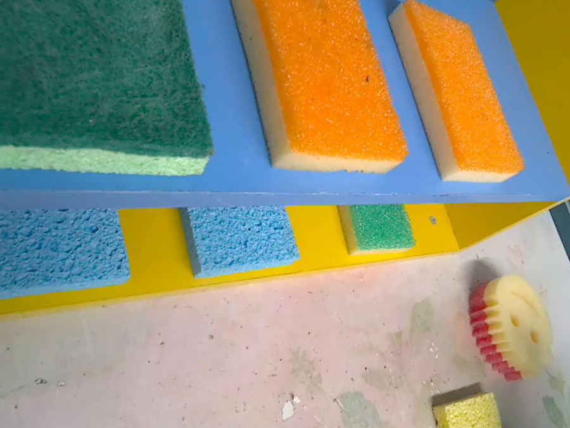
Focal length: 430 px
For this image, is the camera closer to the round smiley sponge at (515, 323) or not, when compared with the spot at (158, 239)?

No.

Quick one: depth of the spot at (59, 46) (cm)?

15

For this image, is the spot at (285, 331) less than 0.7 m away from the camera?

Yes.

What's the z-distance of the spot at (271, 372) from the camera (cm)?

31

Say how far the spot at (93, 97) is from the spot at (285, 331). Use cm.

22

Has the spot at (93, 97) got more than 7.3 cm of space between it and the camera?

Yes.

